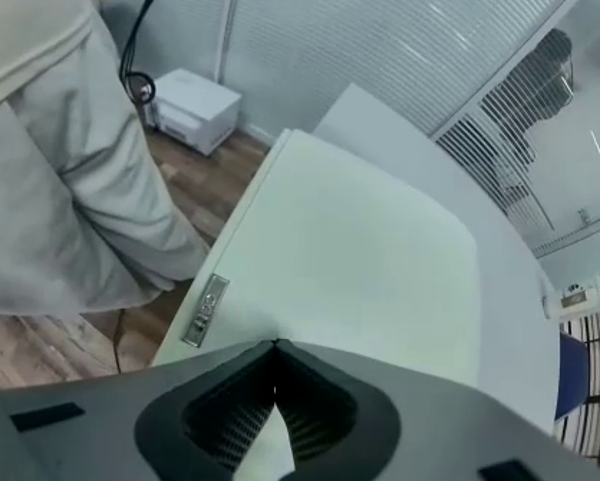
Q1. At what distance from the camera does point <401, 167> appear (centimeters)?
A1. 33.6

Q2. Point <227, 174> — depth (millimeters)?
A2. 1100

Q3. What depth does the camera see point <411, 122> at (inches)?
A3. 33.7

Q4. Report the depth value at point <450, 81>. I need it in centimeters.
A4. 65.1

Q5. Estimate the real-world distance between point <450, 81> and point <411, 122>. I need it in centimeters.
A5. 24.2

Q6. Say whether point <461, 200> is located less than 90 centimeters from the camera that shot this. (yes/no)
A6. yes

